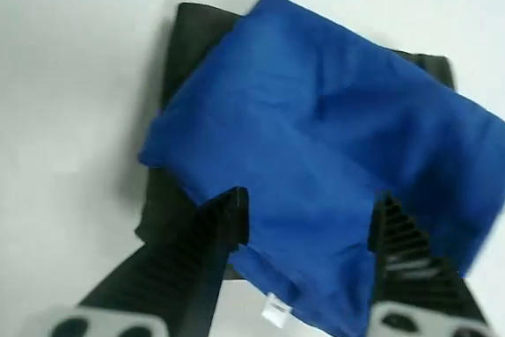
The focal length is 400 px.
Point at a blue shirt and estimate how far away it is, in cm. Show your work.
Pixel: (332, 154)
Endpoints: (253, 283), (401, 57)
Apparent size = √((401 − 253)² + (283 − 57)²) = 270 px
Actual size ≈ 14.3 cm
Depth = focal length × actual size / apparent size = 400 × 14.3 / 270 = 21.2 cm
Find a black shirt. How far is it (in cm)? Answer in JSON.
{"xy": [175, 65], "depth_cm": 22.3}
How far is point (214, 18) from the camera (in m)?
0.227
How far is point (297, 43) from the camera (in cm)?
21.8
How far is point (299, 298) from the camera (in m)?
0.206
